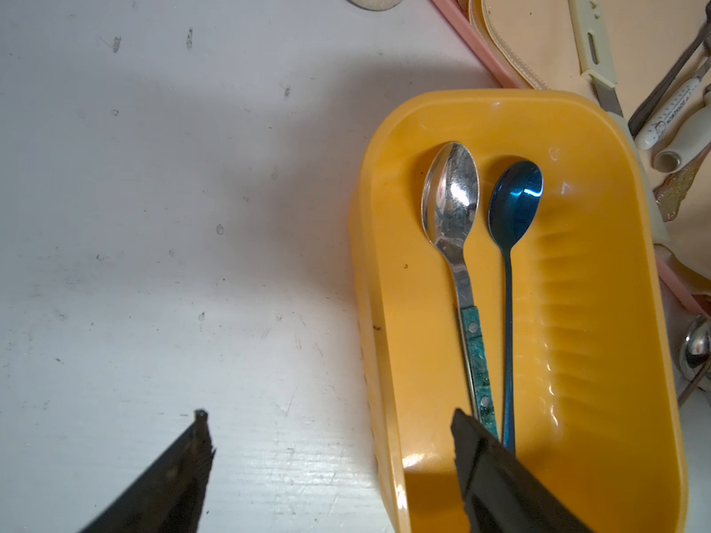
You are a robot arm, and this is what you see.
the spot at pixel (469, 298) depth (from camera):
8.2 inches.
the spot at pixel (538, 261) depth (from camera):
8.9 inches.
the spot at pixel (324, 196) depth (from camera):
7.5 inches.
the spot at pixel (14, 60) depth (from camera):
5.6 inches.
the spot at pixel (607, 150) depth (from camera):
7.1 inches.
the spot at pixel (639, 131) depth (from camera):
10.1 inches.
